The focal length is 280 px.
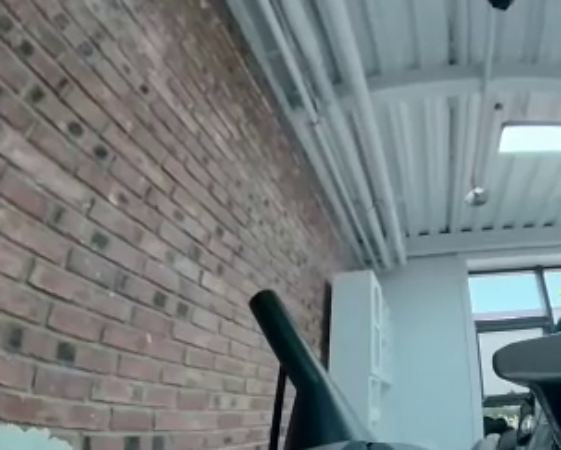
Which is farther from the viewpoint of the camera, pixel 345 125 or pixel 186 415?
pixel 345 125

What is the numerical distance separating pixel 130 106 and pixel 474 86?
1.619 m

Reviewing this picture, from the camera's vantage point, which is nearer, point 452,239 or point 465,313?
point 465,313

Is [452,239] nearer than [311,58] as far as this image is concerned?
No

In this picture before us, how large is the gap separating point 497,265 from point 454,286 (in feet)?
2.171

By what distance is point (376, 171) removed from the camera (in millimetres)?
1847

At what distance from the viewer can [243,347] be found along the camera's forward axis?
3.099 ft

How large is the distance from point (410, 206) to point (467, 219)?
0.674m

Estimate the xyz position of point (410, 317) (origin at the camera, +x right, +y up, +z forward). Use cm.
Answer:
(127.6, -89.5, 247.8)

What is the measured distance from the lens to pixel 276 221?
1.347 metres

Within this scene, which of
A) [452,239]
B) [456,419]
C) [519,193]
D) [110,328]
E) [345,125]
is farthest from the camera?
[452,239]

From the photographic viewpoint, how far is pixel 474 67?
1.369m

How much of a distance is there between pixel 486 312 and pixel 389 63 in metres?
2.533

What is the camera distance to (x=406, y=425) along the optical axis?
188.7cm

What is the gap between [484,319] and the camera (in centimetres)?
229.7

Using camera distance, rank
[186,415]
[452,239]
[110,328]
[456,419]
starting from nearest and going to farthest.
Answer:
[110,328]
[186,415]
[456,419]
[452,239]

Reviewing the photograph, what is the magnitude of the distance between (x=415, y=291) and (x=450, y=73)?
2.056 metres

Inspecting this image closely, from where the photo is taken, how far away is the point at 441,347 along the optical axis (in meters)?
2.167

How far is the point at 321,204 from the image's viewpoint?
195.3 cm

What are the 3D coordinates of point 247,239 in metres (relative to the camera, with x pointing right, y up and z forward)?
(-0.127, -0.054, 1.109)

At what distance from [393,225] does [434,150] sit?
2.236 feet

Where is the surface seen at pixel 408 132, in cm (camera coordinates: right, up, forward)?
(88.4, 71.9, 194.5)

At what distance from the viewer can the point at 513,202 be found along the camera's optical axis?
7.107 ft
